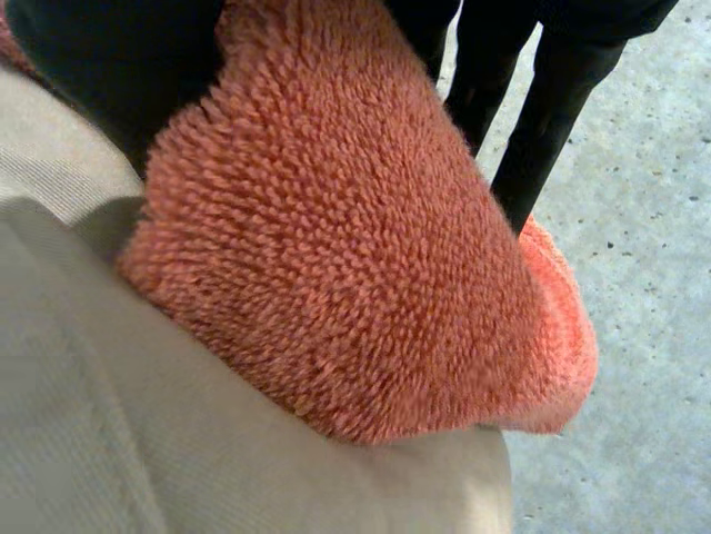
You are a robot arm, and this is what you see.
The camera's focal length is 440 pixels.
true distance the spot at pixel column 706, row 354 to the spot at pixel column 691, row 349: 1.4cm
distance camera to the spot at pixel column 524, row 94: 53.7cm
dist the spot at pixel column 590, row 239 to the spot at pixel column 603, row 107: 16.7cm
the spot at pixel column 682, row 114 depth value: 51.0cm
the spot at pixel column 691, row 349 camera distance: 46.0cm
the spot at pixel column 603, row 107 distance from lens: 52.3cm
